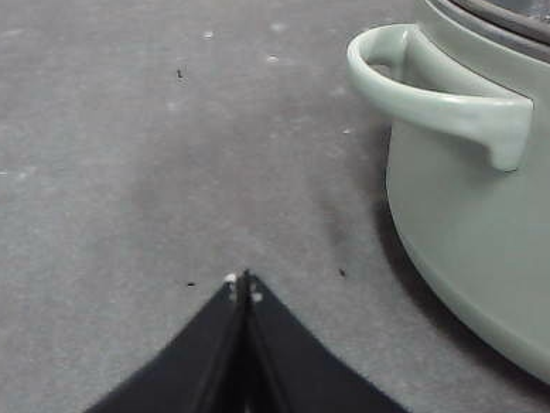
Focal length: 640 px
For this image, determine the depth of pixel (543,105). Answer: 0.187 meters
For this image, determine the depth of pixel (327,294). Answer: 0.295 meters
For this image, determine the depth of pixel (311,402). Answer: 0.084 meters
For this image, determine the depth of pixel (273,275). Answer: 0.306 meters
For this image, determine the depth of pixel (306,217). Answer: 0.342 meters
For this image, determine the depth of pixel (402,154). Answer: 0.268 meters
